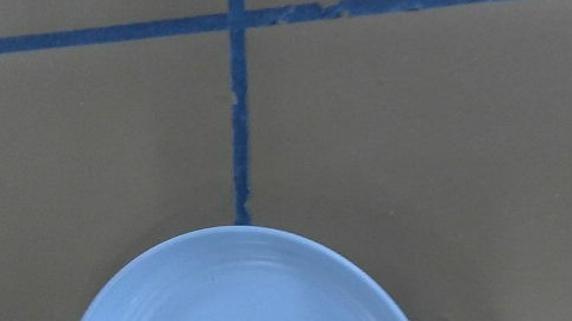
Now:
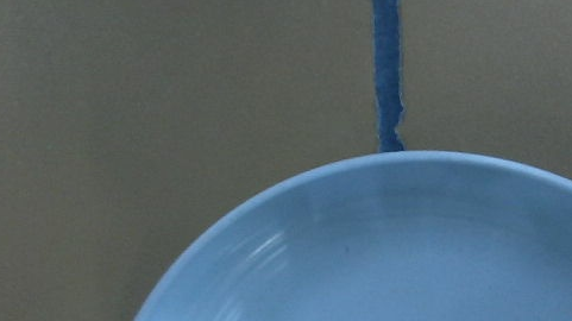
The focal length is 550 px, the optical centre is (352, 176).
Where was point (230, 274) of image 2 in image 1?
[140, 293]
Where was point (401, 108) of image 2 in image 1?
[248, 191]
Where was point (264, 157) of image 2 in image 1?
[166, 218]
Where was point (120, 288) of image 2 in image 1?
[78, 299]
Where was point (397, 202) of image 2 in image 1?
[239, 251]
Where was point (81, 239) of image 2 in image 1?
[54, 268]
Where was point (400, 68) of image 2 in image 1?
[248, 165]
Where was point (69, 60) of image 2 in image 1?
[45, 151]
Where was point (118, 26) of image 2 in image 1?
[76, 131]
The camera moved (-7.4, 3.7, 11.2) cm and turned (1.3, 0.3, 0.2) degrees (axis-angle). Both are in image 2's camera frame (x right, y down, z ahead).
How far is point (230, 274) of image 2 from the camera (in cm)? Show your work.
Match in image 1: (140, 293)
Lens distortion: small
With the camera's turn undone = (140, 293) rotated by (-1.3, -0.3, -0.2) degrees = (136, 307)
Parallax in x = 136 - 230 = -94 px
Pixels from centre = 136 - 352 = -216 px
Depth = (focal length * move right - pixels from centre * move ahead) / parallax = (550 * (-7.4) - (-216) * 11.2) / (-94) = (-4070 - (-2419.2)) / (-94) = -1650.8 / (-94) = 17.6 cm
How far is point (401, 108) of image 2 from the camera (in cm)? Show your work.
Match in image 1: (248, 191)
Lens distortion: small
With the camera's turn undone = (248, 191) rotated by (-1.3, -0.3, -0.2) degrees = (245, 204)
Parallax in x = 245 - 401 = -156 px
Pixels from centre = 245 - 352 = -107 px
Depth = (focal length * move right - pixels from centre * move ahead) / parallax = (550 * (-7.4) - (-107) * 11.2) / (-156) = (-4070 - (-1198.4)) / (-156) = -2871.6 / (-156) = 18.4 cm
